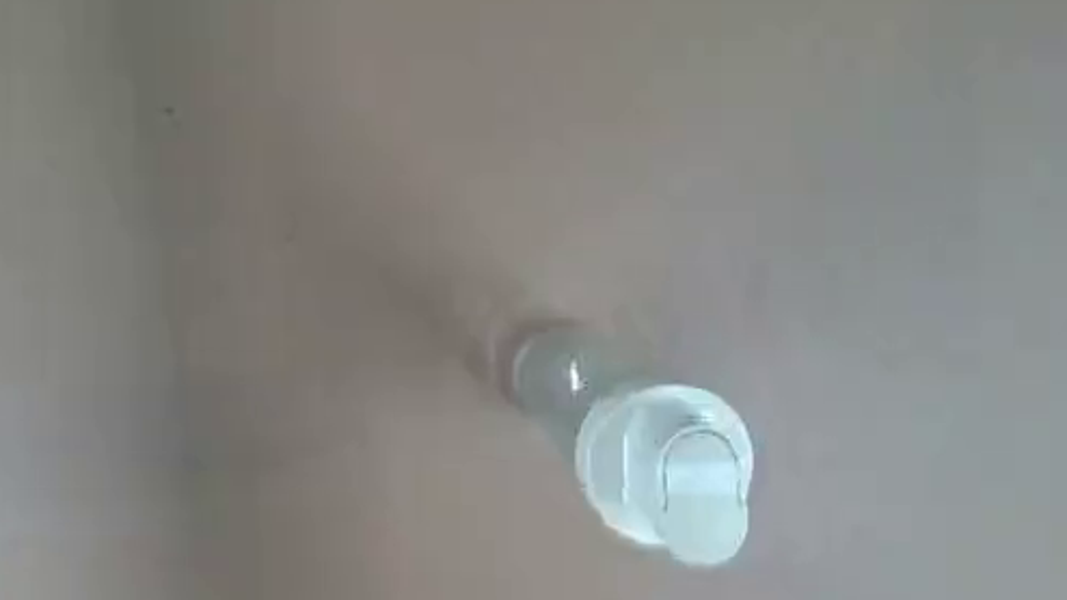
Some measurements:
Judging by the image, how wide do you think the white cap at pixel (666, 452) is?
6.1 centimetres
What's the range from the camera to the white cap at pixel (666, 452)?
26.8 centimetres
